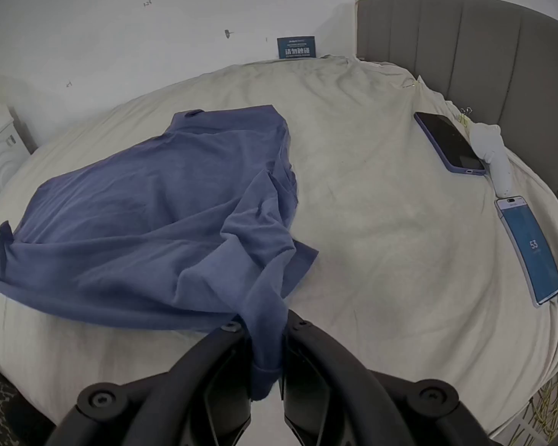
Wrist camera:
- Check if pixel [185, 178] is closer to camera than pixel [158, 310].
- Nope.
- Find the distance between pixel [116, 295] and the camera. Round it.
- It's roughly 16cm from the lens.
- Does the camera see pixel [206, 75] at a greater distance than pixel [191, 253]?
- Yep.
